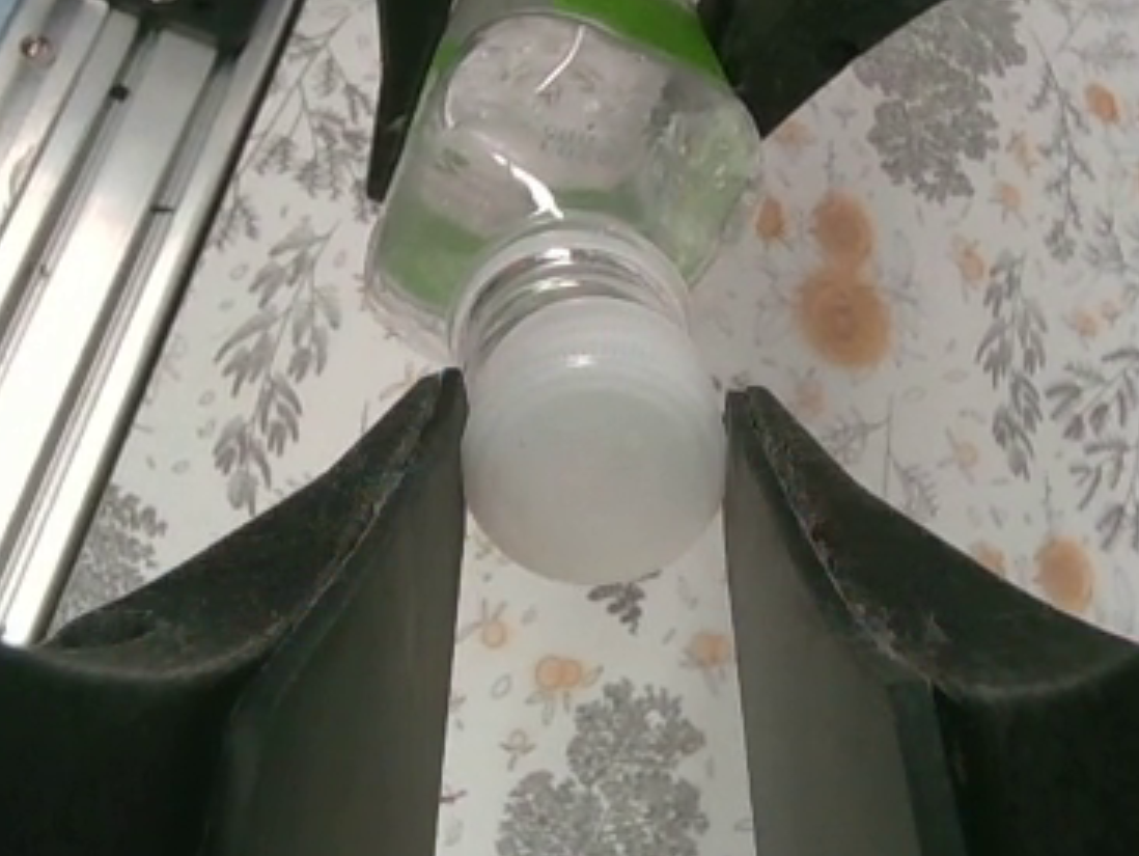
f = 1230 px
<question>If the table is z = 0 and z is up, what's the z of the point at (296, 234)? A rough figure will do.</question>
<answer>Its height is 0 millimetres.</answer>
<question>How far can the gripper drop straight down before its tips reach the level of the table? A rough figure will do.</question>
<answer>The drop is 294 millimetres.</answer>
